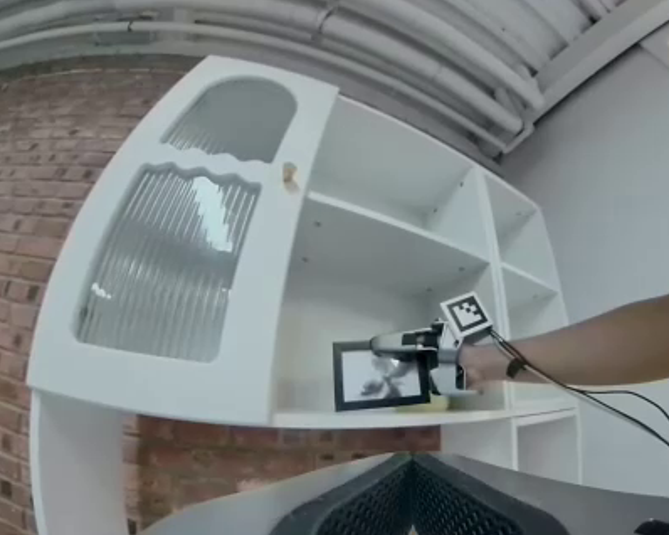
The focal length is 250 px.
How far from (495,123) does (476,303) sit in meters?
1.27

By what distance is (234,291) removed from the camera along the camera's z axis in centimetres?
30.2

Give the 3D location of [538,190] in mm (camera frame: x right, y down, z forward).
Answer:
(1001, -455, 1049)

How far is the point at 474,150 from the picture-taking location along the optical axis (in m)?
1.34

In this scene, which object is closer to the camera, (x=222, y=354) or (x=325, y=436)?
(x=222, y=354)

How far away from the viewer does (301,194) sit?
0.39 meters

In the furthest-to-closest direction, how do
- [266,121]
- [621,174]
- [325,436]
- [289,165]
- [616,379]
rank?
1. [621,174]
2. [325,436]
3. [266,121]
4. [289,165]
5. [616,379]

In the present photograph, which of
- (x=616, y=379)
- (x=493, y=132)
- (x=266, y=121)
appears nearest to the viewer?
(x=616, y=379)

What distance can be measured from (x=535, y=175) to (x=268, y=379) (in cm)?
152.8

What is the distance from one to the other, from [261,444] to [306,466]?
11.5 cm

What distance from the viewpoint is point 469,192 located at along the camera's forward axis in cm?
62.7

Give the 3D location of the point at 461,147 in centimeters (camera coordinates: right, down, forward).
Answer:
(66.9, -71.5, 130.6)

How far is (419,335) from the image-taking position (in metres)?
0.35

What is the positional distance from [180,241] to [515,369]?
0.47 m

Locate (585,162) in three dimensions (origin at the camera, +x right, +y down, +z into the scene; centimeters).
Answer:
(108.0, -56.9, 80.7)

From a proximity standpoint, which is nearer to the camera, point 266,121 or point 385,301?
point 266,121

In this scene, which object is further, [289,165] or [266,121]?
[266,121]

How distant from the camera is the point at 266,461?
0.47m

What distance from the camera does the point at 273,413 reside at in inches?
10.28

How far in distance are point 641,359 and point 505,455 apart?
0.32 metres

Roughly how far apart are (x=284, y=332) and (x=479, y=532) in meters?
0.52

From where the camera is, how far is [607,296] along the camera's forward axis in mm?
598

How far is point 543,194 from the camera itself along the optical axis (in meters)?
1.02
